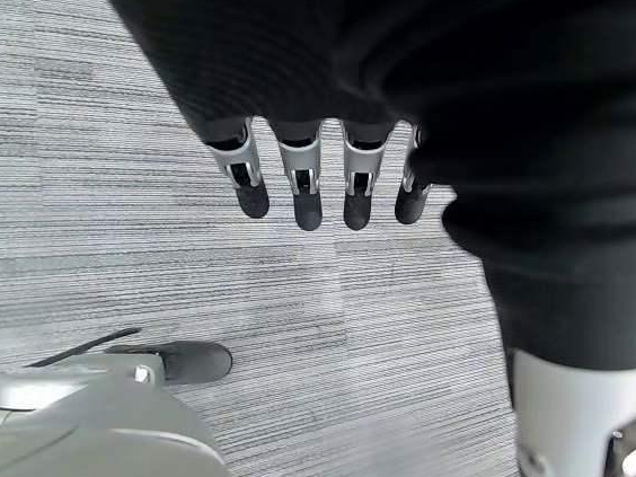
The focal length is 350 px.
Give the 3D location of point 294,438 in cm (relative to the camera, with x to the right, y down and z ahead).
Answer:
(-4.0, 34.2, 58.0)

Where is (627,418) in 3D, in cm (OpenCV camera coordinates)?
(5.8, 3.4, 6.2)

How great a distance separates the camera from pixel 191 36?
0.213 ft

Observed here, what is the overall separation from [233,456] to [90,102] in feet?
2.002

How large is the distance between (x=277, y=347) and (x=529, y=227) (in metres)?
0.582

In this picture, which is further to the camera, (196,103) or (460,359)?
(460,359)

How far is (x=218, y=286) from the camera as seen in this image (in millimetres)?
588

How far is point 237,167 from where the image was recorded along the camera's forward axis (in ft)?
0.463

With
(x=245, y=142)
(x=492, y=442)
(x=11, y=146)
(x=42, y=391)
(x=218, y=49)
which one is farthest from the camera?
(x=492, y=442)

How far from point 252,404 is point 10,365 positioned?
0.349m

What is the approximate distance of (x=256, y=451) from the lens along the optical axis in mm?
559

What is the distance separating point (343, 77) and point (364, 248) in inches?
24.09

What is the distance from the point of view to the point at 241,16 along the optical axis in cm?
6.0

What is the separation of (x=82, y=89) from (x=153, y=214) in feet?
0.737

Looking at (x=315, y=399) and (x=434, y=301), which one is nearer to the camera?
(x=315, y=399)

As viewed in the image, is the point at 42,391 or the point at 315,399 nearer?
the point at 42,391

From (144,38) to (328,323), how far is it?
1.941 feet

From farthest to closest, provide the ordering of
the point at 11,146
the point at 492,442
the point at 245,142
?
the point at 492,442, the point at 11,146, the point at 245,142

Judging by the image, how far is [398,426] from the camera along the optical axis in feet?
2.089

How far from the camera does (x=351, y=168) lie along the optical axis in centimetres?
16.4

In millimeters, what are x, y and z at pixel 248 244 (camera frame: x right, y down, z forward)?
(-119, 11, 613)

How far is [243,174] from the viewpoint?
147 mm

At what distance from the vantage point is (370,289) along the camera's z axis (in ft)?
2.167
